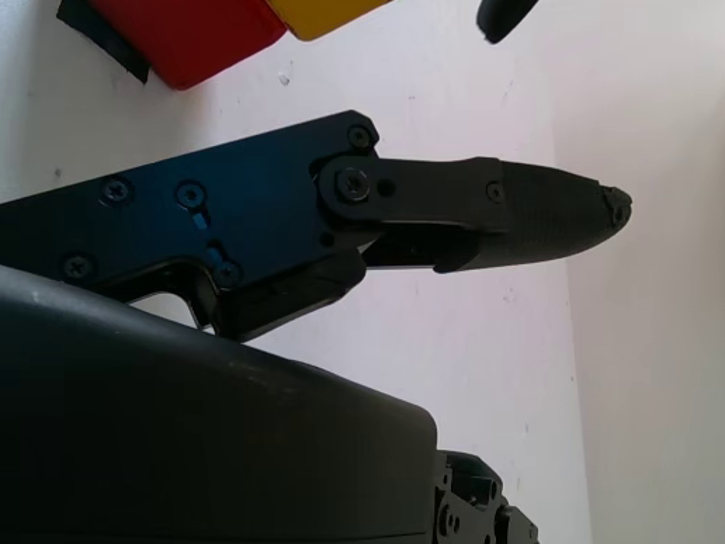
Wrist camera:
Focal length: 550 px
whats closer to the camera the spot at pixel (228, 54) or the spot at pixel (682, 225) the spot at pixel (228, 54)
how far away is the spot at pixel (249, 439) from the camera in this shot 6.7 centimeters
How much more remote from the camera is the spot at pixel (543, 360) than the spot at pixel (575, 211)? 30.6 centimeters
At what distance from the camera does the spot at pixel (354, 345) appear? 22.4 centimeters
